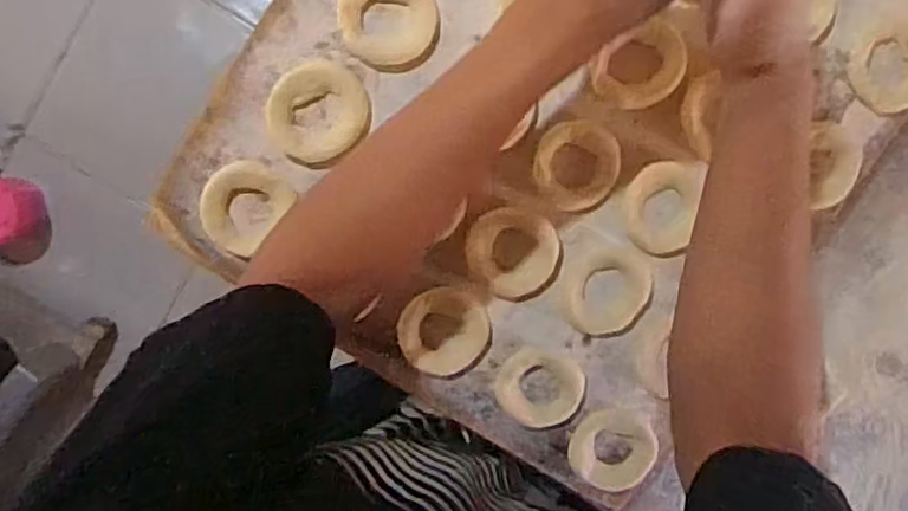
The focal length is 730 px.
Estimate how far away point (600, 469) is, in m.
0.555
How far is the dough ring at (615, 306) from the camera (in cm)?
54.2
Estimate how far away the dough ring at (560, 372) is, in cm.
54.6
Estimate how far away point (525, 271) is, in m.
0.528
